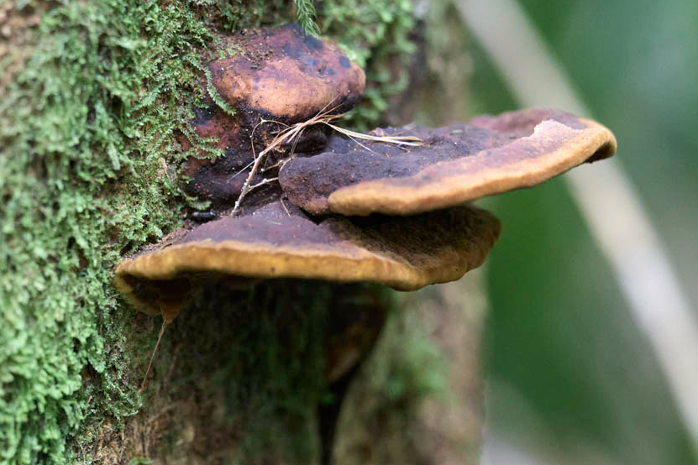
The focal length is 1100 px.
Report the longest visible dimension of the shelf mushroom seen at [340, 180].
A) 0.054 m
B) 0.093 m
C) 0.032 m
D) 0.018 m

B

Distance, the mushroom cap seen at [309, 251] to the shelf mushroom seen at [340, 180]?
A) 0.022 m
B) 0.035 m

A

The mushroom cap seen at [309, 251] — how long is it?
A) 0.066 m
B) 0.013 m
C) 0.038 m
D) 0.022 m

A

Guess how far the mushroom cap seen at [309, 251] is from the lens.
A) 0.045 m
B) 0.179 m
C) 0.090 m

B

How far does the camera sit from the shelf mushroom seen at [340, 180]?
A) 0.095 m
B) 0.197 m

B

